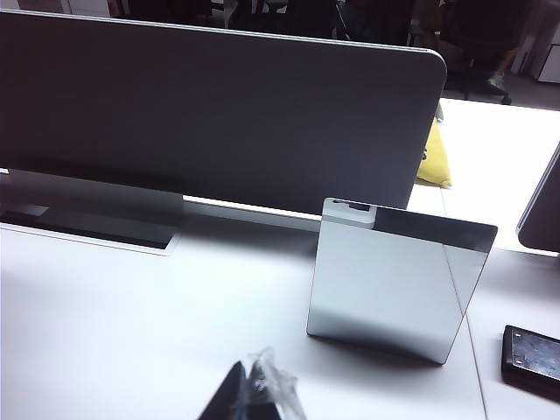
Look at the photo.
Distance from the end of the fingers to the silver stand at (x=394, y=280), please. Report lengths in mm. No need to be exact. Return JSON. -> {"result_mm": 442}
